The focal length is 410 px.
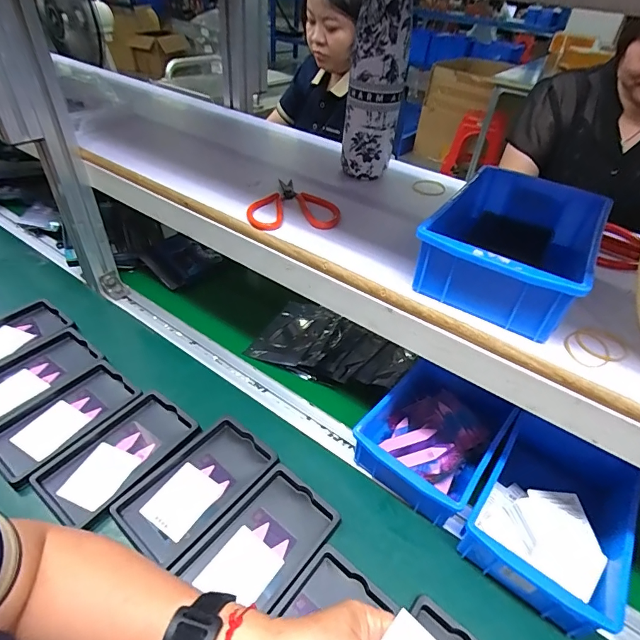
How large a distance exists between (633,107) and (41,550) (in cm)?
106.9

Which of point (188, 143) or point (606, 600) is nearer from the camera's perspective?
point (606, 600)

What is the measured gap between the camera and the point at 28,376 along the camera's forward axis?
550 millimetres

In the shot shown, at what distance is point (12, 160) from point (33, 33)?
53.8cm

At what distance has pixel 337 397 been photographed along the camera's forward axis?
0.57 meters

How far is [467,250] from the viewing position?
31.6 centimetres

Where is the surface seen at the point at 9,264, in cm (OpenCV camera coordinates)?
(-53.4, -9.6, 70.8)

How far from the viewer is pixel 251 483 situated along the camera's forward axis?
1.484ft

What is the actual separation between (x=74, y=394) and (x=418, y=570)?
1.498 ft

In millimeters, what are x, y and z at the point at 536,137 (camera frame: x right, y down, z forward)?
(435, -368, 828)

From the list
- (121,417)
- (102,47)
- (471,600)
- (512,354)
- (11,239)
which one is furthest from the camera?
(102,47)

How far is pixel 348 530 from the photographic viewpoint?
0.44m

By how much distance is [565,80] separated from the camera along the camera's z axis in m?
0.81

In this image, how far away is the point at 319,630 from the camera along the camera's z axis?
282 millimetres

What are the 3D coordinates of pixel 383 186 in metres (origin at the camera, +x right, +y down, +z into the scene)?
(0.083, -0.175, 0.542)

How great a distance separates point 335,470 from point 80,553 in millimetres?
266

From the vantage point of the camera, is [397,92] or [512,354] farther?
[397,92]

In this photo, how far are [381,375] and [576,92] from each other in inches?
27.91

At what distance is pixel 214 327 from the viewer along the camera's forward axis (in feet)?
2.15

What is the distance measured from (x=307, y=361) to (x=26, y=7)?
535 mm

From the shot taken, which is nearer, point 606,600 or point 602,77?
point 606,600

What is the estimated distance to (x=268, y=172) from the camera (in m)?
0.62

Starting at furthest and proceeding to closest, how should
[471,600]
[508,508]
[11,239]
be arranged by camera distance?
1. [11,239]
2. [508,508]
3. [471,600]
